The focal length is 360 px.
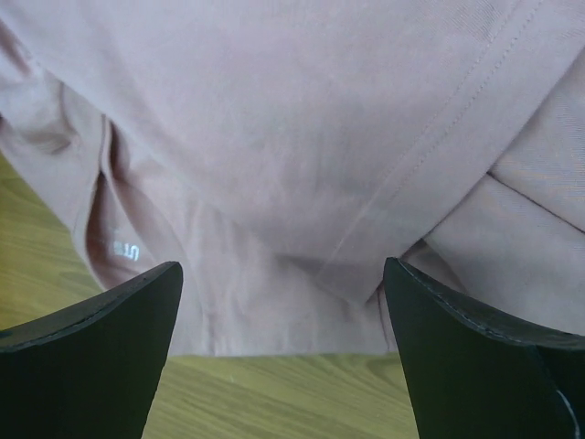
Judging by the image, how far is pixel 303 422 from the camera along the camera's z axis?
0.22 meters

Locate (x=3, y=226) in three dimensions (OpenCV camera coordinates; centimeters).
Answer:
(-25.2, 0.4, 30.9)

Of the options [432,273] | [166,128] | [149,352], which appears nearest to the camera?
[149,352]

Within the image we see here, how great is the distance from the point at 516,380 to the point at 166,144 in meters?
0.19

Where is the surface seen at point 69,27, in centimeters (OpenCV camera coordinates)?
(-12.9, -11.2, 20.6)

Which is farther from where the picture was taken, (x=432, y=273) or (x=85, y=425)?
(x=432, y=273)

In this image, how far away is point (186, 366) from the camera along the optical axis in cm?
25.1

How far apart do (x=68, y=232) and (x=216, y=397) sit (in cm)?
16.8

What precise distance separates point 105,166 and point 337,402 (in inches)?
8.10

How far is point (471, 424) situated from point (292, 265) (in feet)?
0.43

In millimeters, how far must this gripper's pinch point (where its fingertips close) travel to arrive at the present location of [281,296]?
65

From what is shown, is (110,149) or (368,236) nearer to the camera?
(368,236)

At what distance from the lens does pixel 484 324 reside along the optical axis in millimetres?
80

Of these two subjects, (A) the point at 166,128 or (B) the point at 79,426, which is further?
(A) the point at 166,128

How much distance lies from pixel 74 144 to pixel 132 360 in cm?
20.7

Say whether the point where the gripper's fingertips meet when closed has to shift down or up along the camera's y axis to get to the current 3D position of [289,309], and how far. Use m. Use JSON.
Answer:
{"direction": "down", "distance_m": 0.031}

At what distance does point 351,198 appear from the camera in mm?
171

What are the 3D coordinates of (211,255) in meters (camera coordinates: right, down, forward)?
(-0.051, 0.021, 0.224)

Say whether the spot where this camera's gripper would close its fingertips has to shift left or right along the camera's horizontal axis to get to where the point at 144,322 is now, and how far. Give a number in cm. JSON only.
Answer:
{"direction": "left", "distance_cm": 4.1}

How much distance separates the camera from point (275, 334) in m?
0.22

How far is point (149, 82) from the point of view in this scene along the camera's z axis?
7.65 inches

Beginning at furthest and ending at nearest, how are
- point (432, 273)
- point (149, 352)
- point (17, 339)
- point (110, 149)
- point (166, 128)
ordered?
point (110, 149) → point (166, 128) → point (432, 273) → point (149, 352) → point (17, 339)

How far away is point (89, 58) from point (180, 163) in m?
0.08

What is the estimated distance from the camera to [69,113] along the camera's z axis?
0.23 meters

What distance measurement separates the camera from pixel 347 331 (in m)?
0.20

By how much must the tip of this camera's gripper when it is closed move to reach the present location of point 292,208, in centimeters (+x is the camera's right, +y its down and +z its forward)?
(0.5, -2.6, 3.4)

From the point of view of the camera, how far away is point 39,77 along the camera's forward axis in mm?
230
